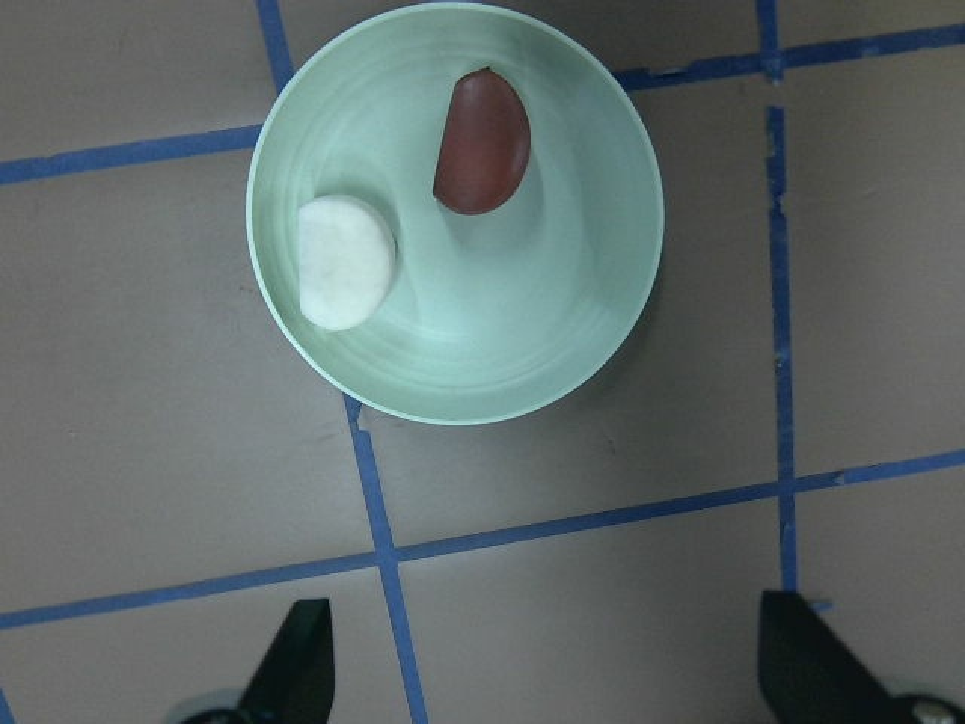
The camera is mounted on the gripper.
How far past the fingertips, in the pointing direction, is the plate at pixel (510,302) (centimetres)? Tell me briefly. Around 21.8 cm to go.
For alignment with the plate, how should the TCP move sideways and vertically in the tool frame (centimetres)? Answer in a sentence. The offset is 0.2 cm to the left and 6.6 cm up.
